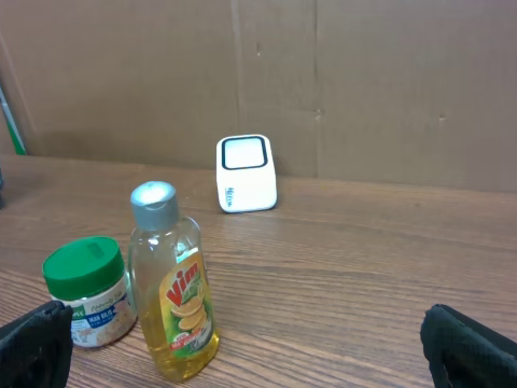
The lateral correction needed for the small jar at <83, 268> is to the left.
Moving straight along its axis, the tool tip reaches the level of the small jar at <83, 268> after 17.2 centimetres.
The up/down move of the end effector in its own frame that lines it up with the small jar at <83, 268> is 11.3 centimetres down.
